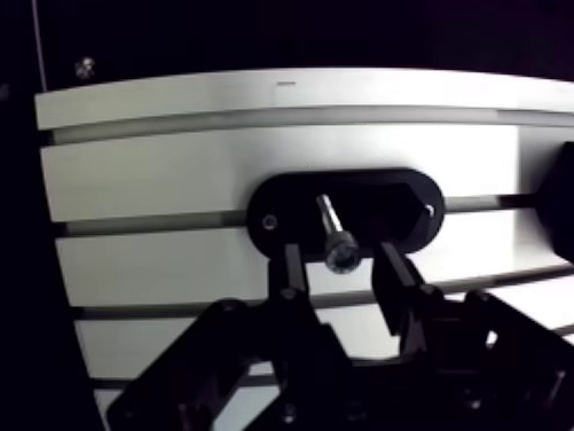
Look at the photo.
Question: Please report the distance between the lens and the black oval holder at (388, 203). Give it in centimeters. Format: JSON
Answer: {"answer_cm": 21.9}

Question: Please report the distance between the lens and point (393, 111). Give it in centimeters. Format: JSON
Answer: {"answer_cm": 22.4}

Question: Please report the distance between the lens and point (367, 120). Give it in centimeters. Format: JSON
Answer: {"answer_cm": 22.4}

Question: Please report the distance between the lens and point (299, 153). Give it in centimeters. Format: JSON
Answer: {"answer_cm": 21.9}

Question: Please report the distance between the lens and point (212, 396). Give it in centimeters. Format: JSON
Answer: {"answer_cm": 11.1}

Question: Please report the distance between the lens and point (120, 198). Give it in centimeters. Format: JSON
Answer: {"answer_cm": 21.5}

